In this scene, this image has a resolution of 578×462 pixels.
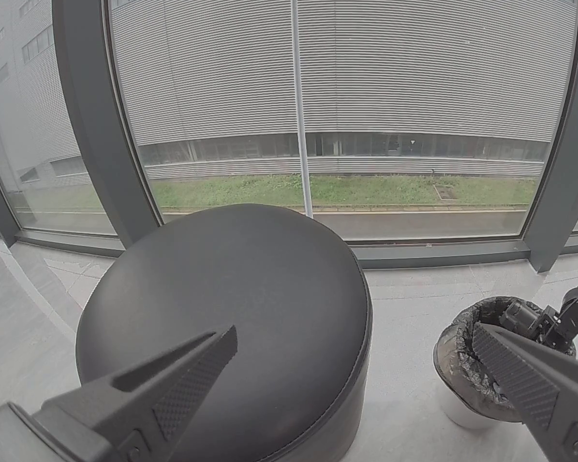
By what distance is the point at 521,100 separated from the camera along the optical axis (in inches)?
16.97

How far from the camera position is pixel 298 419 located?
14.2 cm

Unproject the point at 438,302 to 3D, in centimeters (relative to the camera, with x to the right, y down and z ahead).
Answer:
(41.5, 21.7, 62.3)

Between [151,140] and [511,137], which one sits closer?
[511,137]

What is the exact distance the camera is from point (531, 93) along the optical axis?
1.344ft

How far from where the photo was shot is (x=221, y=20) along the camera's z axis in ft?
1.602

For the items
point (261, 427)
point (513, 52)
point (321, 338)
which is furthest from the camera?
point (513, 52)

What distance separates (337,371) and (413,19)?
675 mm

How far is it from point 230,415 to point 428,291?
0.681 m

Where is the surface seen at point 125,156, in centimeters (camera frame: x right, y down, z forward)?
(-48.1, -19.9, 66.9)

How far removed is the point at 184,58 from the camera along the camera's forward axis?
0.557 m

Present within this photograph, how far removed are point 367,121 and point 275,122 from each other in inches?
9.49

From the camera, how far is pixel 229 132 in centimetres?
66.4

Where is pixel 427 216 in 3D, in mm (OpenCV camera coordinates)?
(434, -40, 711)

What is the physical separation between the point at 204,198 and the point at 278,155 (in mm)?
296

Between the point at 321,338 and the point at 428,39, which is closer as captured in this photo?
the point at 321,338

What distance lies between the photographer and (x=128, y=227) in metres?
0.709

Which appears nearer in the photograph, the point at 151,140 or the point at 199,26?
the point at 199,26

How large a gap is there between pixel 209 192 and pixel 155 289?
599 millimetres

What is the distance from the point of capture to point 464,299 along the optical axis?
0.605 meters

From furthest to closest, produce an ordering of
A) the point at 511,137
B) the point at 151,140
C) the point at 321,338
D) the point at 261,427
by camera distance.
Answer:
the point at 151,140, the point at 511,137, the point at 321,338, the point at 261,427

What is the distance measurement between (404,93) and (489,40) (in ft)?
0.894

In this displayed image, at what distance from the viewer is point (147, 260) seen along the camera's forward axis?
26.6 cm
